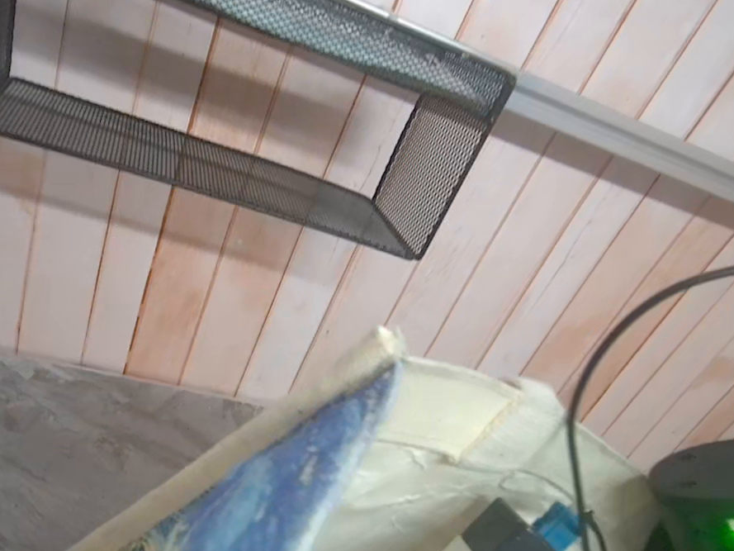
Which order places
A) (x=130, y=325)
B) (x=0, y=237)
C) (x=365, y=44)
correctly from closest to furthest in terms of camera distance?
(x=365, y=44) < (x=0, y=237) < (x=130, y=325)

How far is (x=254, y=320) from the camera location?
59.5 centimetres

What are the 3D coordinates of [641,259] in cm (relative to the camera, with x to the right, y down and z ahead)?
(29.4, -1.1, 72.9)

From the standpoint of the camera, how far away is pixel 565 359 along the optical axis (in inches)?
30.23

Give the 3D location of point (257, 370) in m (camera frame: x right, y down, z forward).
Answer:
(-0.128, 0.103, 0.625)

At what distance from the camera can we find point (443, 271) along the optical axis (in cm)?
64.6

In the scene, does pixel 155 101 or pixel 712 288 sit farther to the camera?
pixel 712 288

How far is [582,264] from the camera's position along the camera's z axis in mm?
705

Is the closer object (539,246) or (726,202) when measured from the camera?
(539,246)

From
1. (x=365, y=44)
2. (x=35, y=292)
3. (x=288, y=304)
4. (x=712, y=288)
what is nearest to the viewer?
(x=365, y=44)

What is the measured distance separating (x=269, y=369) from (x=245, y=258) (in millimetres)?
138

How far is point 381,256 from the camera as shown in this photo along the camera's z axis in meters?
0.611

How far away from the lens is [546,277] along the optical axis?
0.697 m

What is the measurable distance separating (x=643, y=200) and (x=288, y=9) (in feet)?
1.582

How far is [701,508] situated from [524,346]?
0.487 metres

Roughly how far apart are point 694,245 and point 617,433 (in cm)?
26.9

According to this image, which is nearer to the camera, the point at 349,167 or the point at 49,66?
the point at 49,66

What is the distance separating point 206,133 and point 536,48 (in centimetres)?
30.4

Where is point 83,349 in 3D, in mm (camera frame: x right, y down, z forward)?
(-301, 73, 537)

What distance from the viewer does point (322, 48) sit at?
0.360 metres

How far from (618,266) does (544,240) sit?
10.6 cm

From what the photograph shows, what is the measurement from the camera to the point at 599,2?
57.4 centimetres

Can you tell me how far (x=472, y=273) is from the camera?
0.660 metres
